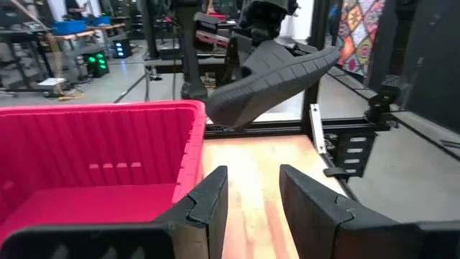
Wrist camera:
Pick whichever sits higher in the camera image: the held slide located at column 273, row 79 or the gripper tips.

the held slide located at column 273, row 79

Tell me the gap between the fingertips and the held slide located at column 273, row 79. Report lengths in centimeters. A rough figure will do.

18

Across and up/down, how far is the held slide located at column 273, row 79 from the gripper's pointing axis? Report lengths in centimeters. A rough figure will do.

right 4, up 2

